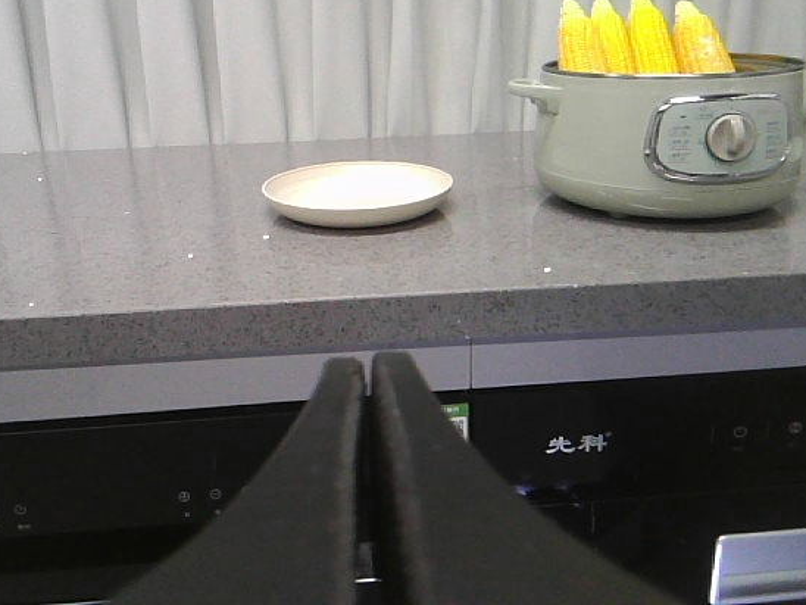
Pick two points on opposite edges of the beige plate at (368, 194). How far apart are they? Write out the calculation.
True size ≈ 18.7 cm
Edges: (264, 194), (446, 194)
Size in the image = 446 − 264 = 182 px
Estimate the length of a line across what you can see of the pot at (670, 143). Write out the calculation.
True size ≈ 12.3 cm
Edges: (668, 75), (673, 216)
Size in the image = √((673 − 668)² + (216 − 75)²) = 141 px
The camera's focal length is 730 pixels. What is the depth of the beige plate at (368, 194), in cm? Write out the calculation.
Depth = focal length × true size / size in the image = 730 × 18.7 / 182 = 75.0 cm
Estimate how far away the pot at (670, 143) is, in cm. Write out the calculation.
Depth = focal length × true size / size in the image = 730 × 12.3 / 141 = 63.7 cm
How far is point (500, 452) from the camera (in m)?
0.599
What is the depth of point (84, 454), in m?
0.570
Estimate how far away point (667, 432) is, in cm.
60.2
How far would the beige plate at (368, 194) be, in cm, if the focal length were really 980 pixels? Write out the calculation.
Depth = focal length × true size / size in the image = 980 × 18.7 / 182 = 100.7 cm
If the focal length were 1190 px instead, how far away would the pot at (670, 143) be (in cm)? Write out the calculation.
Depth = focal length × true size / size in the image = 1190 × 12.3 / 141 = 103.8 cm
